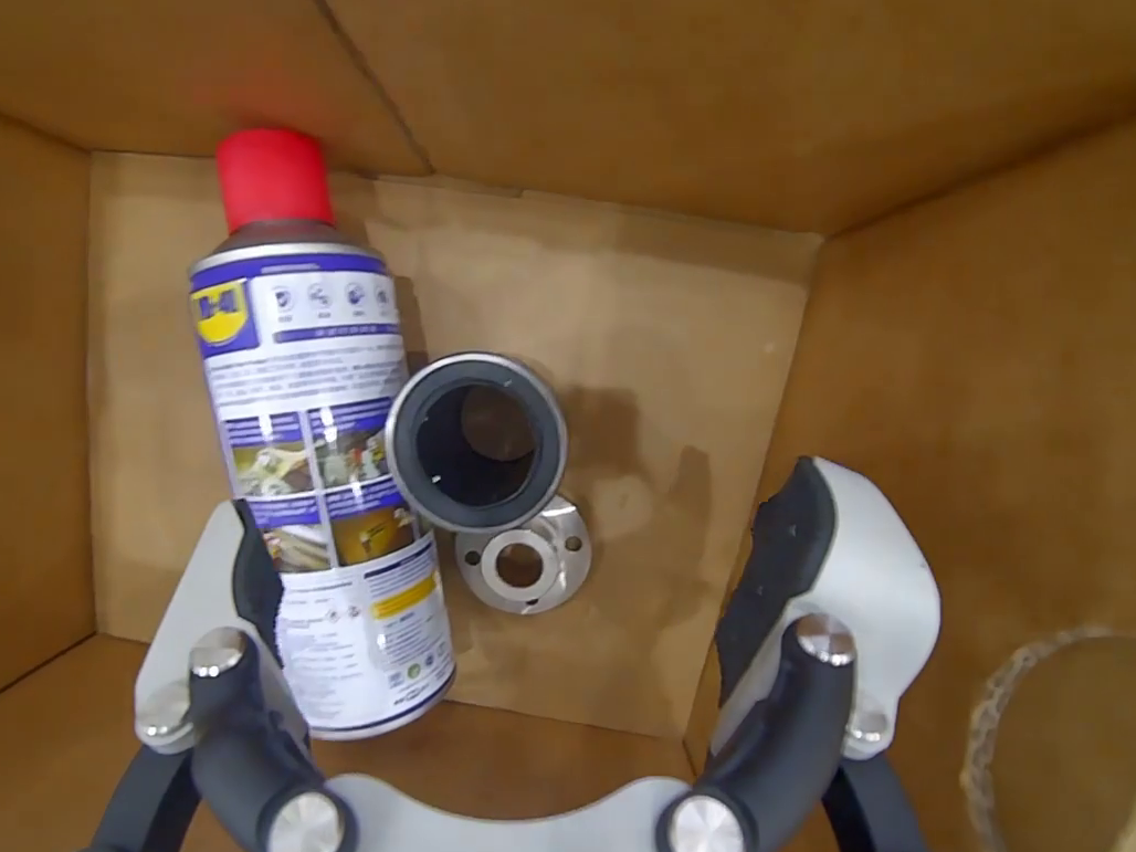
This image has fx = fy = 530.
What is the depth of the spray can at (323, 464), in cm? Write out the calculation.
Actual size ≈ 19.7 cm
Edges: (260, 130), (374, 735)
Size in the image = √((374 − 260)² + (735 − 130)²) = 616 px
Distance = focal length × actual size ÷ size in the image = 530 × 19.7 ÷ 616 = 16.9 cm
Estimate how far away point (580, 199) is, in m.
0.191
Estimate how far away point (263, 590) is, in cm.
10.1
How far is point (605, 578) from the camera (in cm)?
22.5
